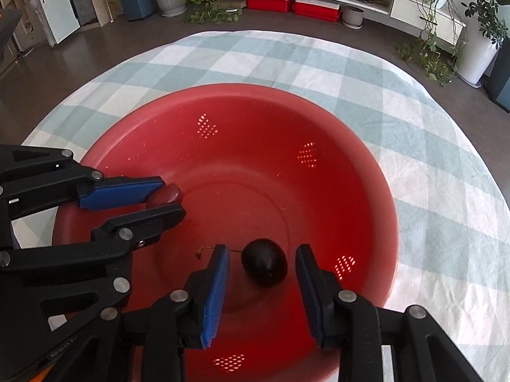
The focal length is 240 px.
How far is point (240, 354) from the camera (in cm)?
10.3
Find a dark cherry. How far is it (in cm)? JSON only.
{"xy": [264, 262], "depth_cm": 11.9}
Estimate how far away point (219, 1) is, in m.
1.56
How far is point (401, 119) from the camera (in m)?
0.23
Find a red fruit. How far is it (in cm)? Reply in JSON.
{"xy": [167, 193], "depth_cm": 14.3}
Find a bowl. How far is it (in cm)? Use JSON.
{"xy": [261, 89], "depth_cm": 16.2}
